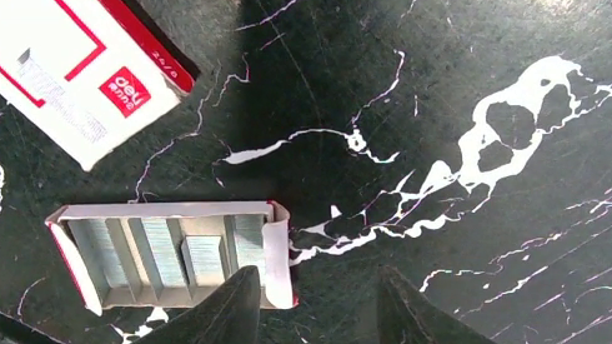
forward distance from the jaw tips along the approach axis to the red-and-white box @ column 14, row 1 - 26 mm
L/R offset from the fingertips to the red-and-white box @ column 14, row 1 - left by 68 mm
